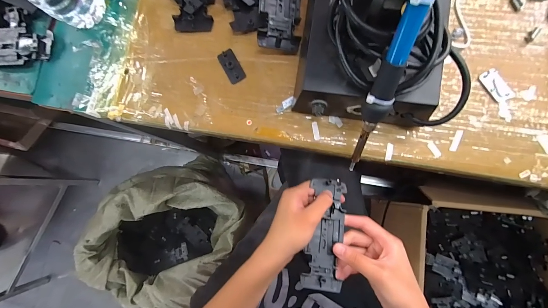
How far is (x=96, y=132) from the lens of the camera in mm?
1019

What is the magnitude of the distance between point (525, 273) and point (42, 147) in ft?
6.16

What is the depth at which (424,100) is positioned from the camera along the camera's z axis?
0.22m

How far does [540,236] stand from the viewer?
73.9 cm

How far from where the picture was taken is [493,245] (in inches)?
26.98

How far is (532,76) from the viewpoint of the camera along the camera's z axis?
0.26 m

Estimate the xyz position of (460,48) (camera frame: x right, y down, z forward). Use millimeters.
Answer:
(203, -115, 271)

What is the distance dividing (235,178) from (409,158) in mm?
909

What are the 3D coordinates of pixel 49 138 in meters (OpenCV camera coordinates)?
(-1.069, -0.072, 1.179)

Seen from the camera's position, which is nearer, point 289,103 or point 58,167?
point 289,103

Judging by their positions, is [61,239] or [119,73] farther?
[61,239]

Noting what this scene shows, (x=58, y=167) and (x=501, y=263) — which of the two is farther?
(x=58, y=167)

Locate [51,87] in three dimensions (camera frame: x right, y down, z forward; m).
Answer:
(-0.283, -0.085, 0.315)

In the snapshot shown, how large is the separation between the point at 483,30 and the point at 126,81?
1.362 ft

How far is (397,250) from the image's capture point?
0.28m

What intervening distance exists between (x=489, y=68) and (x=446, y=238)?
61.1 centimetres

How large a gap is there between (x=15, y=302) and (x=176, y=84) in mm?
1420

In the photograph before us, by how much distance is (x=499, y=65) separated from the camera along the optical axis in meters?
0.26

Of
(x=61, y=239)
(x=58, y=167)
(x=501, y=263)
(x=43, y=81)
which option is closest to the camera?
(x=43, y=81)

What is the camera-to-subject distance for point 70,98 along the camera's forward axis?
0.32 m

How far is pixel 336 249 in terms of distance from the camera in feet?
0.93

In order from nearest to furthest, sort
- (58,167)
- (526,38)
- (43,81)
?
(526,38)
(43,81)
(58,167)

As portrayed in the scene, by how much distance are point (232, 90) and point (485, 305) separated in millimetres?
825
